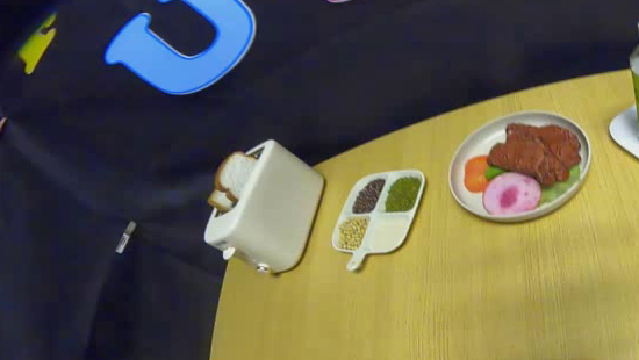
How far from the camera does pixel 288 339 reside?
1.929 feet

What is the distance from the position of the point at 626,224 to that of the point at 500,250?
0.159 meters

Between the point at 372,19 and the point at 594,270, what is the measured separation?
1.895 ft

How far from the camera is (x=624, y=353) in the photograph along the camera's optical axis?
22.3cm

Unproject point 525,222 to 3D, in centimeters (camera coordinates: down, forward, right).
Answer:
(5.4, 41.5, 25.0)

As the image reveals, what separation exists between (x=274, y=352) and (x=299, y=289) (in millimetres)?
131

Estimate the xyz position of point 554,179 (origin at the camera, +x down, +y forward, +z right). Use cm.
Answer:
(-1.3, 40.0, 27.8)

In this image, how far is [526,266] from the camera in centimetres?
37.0

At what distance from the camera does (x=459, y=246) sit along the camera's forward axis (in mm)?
460

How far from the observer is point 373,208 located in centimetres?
61.8

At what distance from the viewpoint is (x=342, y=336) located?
1.655 feet

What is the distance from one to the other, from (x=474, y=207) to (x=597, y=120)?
0.249 m

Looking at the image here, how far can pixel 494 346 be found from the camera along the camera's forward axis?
331mm

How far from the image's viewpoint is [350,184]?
757mm

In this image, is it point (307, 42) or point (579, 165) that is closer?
point (579, 165)

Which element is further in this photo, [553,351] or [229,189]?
[229,189]

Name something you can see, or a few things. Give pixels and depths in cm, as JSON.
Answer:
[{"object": "toaster", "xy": [266, 207], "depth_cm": 67.1}]

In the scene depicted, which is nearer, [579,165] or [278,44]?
[579,165]
